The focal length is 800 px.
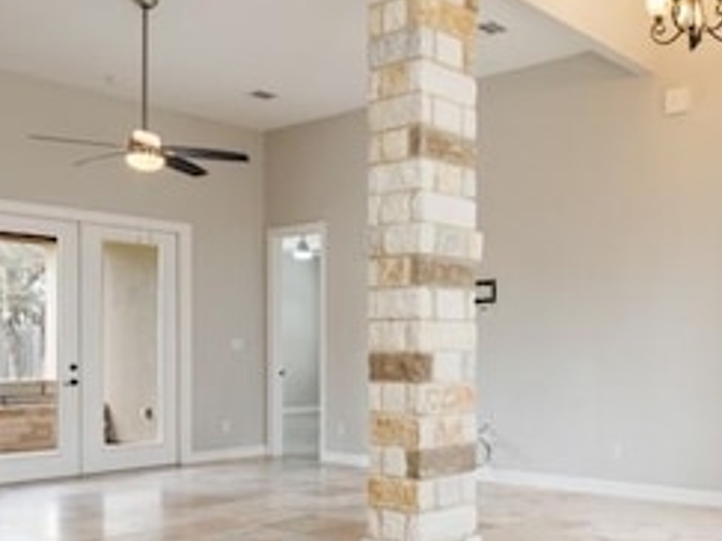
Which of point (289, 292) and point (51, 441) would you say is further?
point (289, 292)

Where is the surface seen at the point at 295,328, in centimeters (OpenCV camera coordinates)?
(-76, 85, 1181)

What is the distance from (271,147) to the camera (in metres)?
9.72

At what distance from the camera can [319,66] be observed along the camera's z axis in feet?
24.7

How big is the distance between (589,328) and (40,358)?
5030 millimetres

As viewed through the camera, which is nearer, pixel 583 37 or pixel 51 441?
pixel 583 37

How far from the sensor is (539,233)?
678 cm

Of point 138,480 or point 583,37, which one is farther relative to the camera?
point 138,480

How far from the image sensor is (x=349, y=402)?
28.0 feet

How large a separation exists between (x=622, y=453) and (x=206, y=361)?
4.78 metres

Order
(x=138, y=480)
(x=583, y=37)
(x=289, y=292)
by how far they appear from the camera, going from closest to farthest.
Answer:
(x=583, y=37) → (x=138, y=480) → (x=289, y=292)

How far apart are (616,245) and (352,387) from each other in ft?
11.3

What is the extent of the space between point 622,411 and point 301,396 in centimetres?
629

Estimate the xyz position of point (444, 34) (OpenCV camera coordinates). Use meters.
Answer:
(0.48, -1.21, 4.33)

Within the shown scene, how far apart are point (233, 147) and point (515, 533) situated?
607cm

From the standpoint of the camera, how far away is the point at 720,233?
17.9ft

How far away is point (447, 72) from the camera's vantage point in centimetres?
432

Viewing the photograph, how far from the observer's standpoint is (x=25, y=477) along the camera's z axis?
8.09 m

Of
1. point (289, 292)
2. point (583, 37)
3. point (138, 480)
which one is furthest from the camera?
point (289, 292)

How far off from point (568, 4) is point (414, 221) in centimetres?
231

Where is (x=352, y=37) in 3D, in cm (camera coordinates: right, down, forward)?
(3, -179, 674)

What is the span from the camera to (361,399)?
27.4 ft

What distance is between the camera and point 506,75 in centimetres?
719
